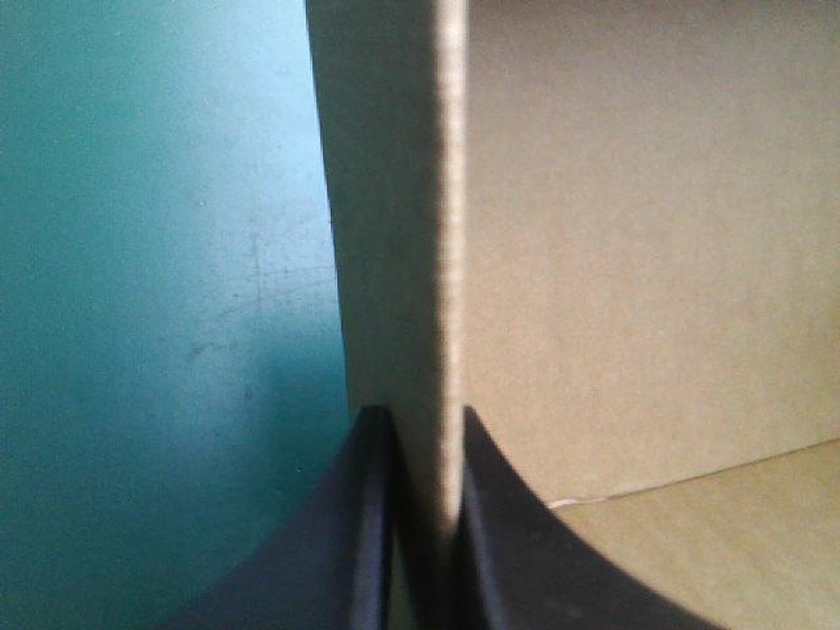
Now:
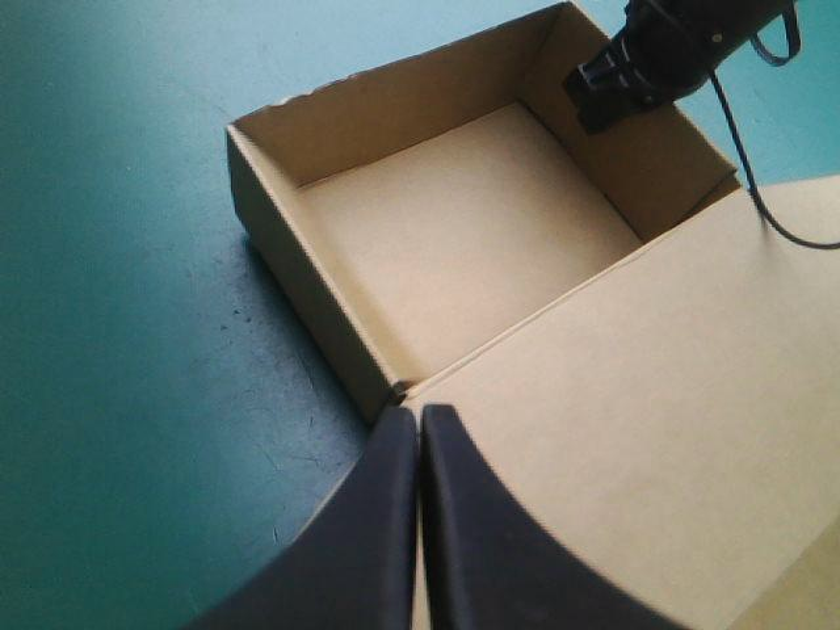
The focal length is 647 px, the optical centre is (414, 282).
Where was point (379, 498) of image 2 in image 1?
on the gripper
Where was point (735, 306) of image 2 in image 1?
out of view
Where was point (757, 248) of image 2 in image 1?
out of view
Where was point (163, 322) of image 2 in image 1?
[204, 467]
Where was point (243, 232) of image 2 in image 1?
[338, 349]
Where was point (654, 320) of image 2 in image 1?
out of view
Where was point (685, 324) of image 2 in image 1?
out of view
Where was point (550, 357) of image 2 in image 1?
out of view
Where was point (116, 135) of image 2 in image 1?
[201, 151]
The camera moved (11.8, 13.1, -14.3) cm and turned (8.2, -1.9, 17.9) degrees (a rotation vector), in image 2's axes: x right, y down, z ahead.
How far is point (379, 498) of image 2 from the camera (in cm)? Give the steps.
Match in image 1: it moves with the camera, so can't triangulate
Depth by eye: about 8.4 cm
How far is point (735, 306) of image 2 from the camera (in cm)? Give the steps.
Match in image 1: out of view, so can't triangulate
Depth by eye: about 36.5 cm
